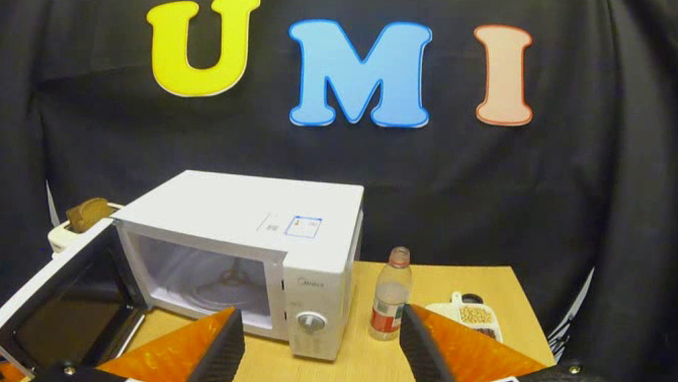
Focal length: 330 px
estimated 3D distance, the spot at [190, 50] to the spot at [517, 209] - 92.7 cm
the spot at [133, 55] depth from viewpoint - 67.6 cm
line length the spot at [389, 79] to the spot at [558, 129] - 44.4 cm
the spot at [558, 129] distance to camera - 65.1 cm
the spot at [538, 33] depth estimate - 59.3 cm
